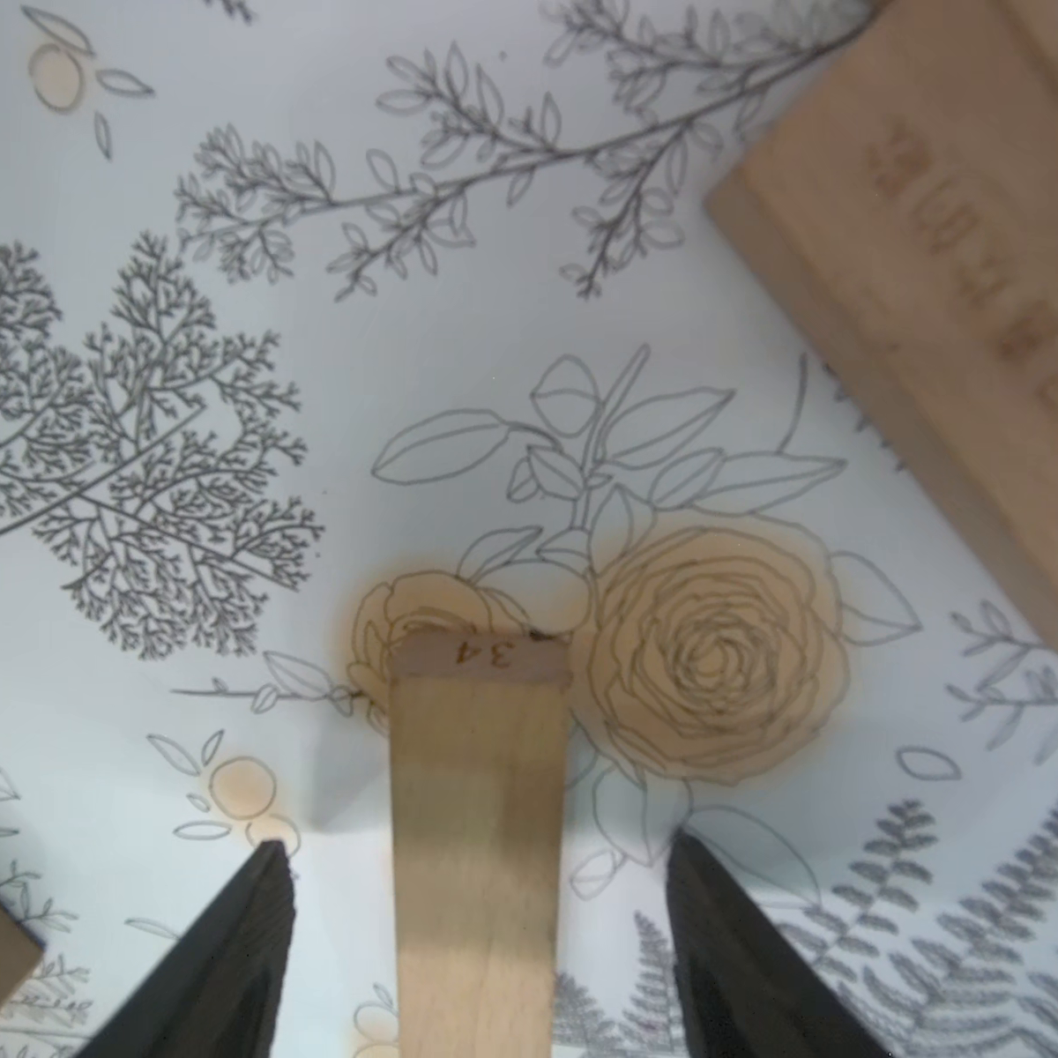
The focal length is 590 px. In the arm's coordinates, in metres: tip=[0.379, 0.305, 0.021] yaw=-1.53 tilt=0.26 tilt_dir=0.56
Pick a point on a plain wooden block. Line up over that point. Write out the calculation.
Plain wooden block: at (478, 733)
Where the gripper would land: (474, 870)
Offset right in the image: about 0.002 m
Offset up in the image: about 0.027 m
Image right, in the arm's axes = (cos(yaw), sin(yaw)) = (cos(-1.53), sin(-1.53)) = (0.041, -0.999)
Image up, in the arm's axes = (-sin(yaw), cos(yaw)) = (0.999, 0.041)
Move = offset right * image right + offset up * image up = 0.002 * (0.041, -0.999) + 0.027 * (0.999, 0.041) = (0.027, -0.001) m
Target = tip + move = (0.379, 0.305) + (0.027, -0.001) = (0.406, 0.304) m
Length of the move = sqrt(0.027^2 + (-0.001)^2) = 0.027 m
Lined up before moving (within 0.02 m)? 0.027 >= 0.02, so no
